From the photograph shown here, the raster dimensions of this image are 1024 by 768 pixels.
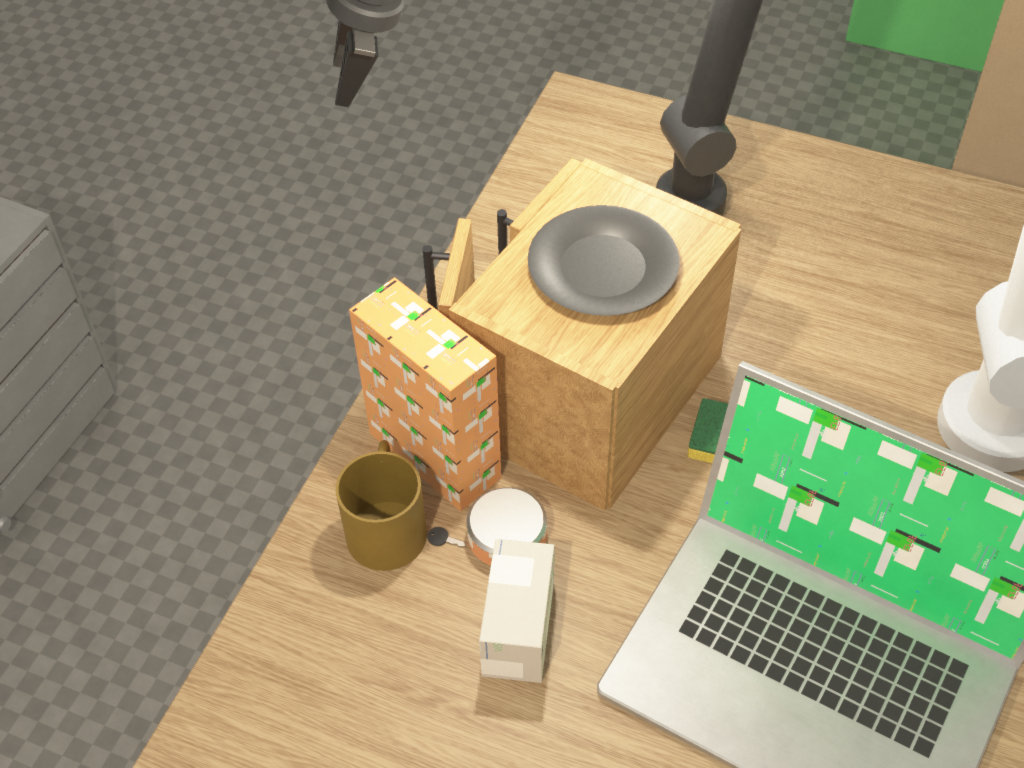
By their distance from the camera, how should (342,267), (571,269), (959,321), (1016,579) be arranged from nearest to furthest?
(1016,579)
(571,269)
(959,321)
(342,267)

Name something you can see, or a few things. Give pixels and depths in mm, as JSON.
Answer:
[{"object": "key", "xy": [442, 538], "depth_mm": 1463}, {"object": "mug", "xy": [379, 498], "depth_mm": 1486}]

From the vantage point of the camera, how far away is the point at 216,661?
54.42 inches

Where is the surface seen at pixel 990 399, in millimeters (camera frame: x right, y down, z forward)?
(511, 17, 1465)

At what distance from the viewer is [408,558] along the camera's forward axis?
144.1cm

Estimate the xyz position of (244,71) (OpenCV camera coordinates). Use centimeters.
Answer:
(-64.7, -75.5, 331.7)

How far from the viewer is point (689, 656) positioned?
1363mm

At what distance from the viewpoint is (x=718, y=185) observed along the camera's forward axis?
1.745 meters

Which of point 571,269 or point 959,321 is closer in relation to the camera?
point 571,269

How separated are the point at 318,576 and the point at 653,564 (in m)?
0.352

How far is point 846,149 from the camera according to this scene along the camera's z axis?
1.833 metres

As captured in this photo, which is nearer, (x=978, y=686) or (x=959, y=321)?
(x=978, y=686)

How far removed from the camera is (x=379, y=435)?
1536 millimetres

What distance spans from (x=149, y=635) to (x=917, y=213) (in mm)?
1458

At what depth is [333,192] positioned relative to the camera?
3051 mm

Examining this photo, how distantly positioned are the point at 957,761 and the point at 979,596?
15.7 cm

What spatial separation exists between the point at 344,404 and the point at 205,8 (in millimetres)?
1346

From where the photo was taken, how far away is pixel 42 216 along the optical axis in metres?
2.339
